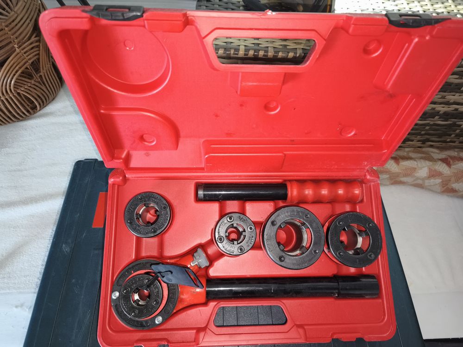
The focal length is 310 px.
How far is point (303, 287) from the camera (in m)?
0.388
